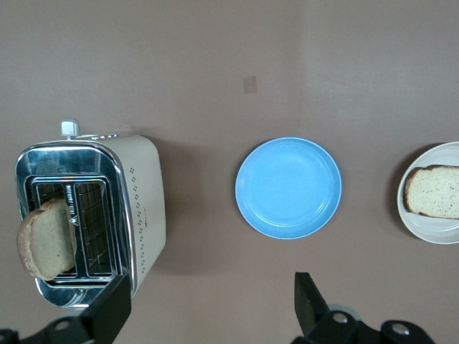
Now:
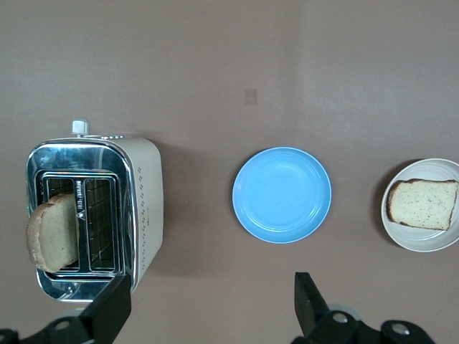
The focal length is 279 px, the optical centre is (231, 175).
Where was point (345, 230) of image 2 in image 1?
[358, 223]
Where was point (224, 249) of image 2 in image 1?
[230, 246]
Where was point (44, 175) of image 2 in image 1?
[33, 181]
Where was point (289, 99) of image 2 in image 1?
[292, 85]
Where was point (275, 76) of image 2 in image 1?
[276, 60]
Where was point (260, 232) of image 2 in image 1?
[267, 228]
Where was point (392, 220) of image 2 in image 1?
[410, 210]
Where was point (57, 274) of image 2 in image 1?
[55, 280]
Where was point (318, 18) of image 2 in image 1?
out of view
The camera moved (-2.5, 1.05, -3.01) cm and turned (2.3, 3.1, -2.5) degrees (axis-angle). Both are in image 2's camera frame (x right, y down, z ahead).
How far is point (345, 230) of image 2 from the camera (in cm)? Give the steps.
In image 1: (358, 223)
Lens distortion: small
With the camera's turn undone = (358, 223) rotated by (-2.3, -3.1, 2.5) degrees = (339, 239)
Shift in y = 239 - 230 = 9 px, too small to triangulate
Depth ≈ 59.2 cm
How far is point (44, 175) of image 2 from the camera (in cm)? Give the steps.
In image 1: (33, 181)
Lens distortion: small
With the camera's turn undone = (33, 181) rotated by (-2.3, -3.1, 2.5) degrees = (9, 183)
Shift in x = 9 - 44 = -35 px
Pixels from centre = 9 - 231 = -222 px
Depth = (focal length · move right - pixels from centre · move ahead) / shift = (279 · (-2.5) - (-222) · (-3.01)) / (-35) = (-697.5 - 668.22) / (-35) = -1365.72 / (-35) = 39.0 cm
